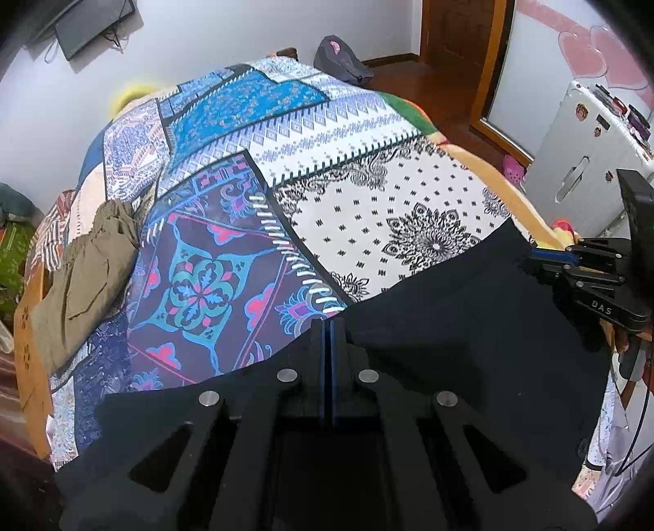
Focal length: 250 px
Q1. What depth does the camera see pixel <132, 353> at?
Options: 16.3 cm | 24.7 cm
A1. 16.3 cm

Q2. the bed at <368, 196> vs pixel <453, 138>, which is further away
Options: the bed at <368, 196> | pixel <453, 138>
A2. pixel <453, 138>

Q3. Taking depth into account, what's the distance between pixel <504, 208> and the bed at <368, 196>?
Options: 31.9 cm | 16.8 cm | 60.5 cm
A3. 16.8 cm

